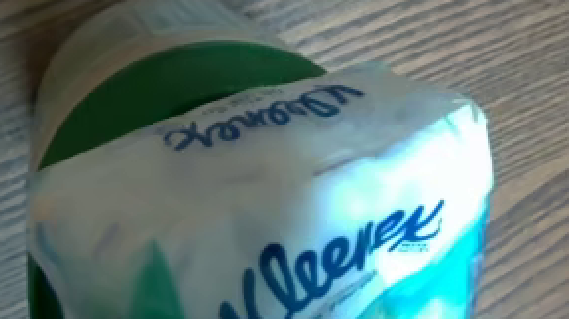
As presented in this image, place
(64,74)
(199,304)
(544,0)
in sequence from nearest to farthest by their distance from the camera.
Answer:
(199,304), (64,74), (544,0)

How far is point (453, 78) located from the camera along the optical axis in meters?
0.197

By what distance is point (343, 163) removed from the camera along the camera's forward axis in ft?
0.217

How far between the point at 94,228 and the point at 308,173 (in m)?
0.021

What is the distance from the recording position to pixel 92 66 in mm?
125

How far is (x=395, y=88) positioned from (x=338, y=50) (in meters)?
0.104

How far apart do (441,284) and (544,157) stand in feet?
0.522

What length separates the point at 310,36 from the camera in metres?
0.177

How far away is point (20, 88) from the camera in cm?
15.8

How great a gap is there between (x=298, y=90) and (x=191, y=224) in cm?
2.8

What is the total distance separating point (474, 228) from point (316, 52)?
11.0 centimetres

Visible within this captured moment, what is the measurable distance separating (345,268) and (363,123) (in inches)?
0.66

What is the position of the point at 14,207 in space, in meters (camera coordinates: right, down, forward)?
(-0.072, 0.013, 0.169)

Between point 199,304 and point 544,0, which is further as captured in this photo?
point 544,0

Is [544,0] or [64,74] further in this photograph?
[544,0]

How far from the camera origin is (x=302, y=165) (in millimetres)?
65

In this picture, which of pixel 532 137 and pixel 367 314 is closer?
pixel 367 314

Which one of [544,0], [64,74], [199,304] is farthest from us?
[544,0]

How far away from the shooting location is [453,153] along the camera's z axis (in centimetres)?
7.3

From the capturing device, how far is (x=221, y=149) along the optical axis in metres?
0.066

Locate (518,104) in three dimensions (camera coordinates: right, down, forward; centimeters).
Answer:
(7.4, -1.8, 20.8)

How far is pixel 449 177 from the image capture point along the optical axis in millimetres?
72

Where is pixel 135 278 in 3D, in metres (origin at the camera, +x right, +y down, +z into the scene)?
(-0.013, 0.011, 0.056)
